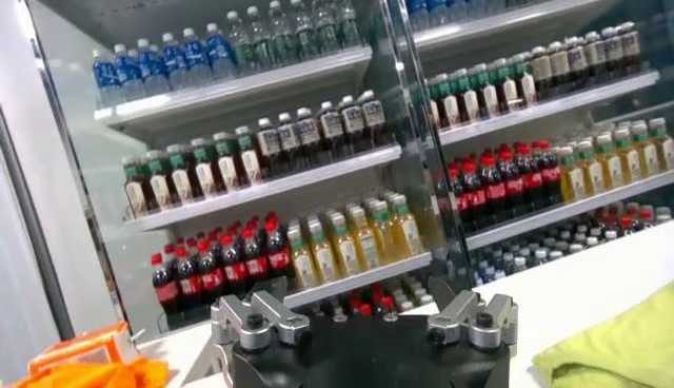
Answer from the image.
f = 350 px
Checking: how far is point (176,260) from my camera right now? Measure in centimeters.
106.5 cm
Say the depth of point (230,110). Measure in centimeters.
130.7 cm
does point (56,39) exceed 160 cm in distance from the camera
no
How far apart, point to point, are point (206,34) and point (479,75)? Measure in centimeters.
97.1 cm
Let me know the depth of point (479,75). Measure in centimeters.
117.8 cm
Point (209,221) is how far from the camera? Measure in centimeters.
133.2 cm
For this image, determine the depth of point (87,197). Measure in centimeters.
93.4 cm
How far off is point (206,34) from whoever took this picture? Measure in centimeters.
123.8 cm
